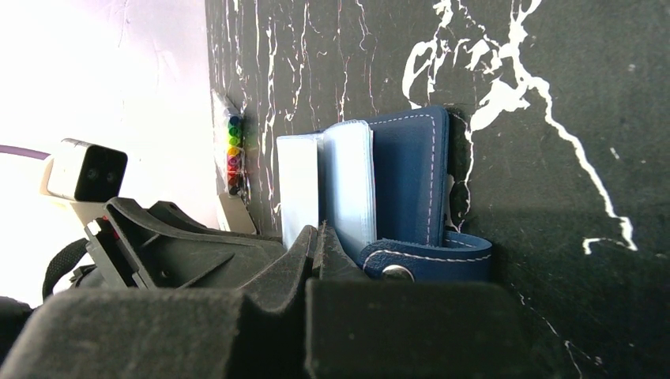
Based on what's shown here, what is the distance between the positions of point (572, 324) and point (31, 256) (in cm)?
74.7

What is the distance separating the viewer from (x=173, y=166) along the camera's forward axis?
649 millimetres

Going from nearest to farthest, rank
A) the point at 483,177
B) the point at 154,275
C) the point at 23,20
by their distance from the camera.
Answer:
the point at 483,177 < the point at 154,275 < the point at 23,20

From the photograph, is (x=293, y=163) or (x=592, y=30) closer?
(x=592, y=30)

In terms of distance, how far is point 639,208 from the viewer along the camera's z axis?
68mm

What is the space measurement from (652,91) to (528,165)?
0.029 meters

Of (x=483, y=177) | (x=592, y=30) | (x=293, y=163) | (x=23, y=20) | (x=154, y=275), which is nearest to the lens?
(x=592, y=30)

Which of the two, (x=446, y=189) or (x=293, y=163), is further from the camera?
(x=293, y=163)

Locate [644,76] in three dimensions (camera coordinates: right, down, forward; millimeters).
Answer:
(60, -23, 66)

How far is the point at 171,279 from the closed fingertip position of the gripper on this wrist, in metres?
0.133

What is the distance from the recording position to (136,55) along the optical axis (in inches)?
23.64

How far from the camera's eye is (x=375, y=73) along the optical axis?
0.485ft

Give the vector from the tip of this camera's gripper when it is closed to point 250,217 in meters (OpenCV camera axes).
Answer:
(-0.088, 0.010, 0.240)

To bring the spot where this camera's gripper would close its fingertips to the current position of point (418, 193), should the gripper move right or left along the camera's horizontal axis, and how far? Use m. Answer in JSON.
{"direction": "right", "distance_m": 0.036}

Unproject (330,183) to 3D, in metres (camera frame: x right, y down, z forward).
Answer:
(-0.002, -0.004, 0.140)

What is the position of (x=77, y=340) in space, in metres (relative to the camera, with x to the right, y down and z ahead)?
(-0.023, 0.013, 0.030)

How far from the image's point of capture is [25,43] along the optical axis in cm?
53.3

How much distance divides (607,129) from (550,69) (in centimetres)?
2.0

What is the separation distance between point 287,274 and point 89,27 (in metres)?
0.690

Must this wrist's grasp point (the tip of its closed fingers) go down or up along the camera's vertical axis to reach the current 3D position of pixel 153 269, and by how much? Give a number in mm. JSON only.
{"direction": "down", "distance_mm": 32}

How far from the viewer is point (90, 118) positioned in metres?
0.581

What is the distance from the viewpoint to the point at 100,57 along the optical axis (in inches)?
22.74

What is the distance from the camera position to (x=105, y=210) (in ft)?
0.728

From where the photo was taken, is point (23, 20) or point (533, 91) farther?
point (23, 20)

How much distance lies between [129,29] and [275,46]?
48.2cm

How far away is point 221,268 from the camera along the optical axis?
0.745ft

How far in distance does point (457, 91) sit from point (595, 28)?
0.039 meters
